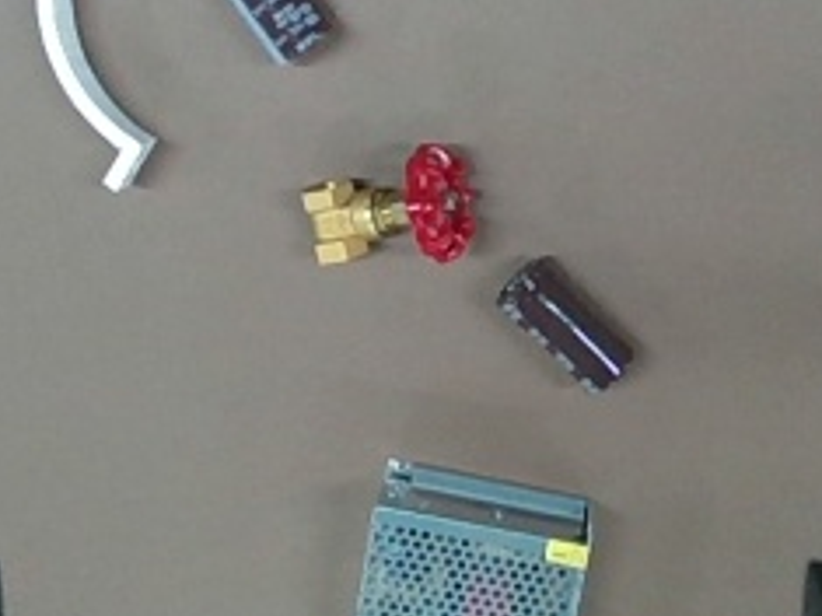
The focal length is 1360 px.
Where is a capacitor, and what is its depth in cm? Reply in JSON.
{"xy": [564, 327], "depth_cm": 60.6}
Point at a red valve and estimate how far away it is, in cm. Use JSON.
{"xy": [400, 211], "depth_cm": 60.7}
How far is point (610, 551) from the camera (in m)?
0.64
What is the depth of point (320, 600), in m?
0.66
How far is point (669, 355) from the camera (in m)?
0.63
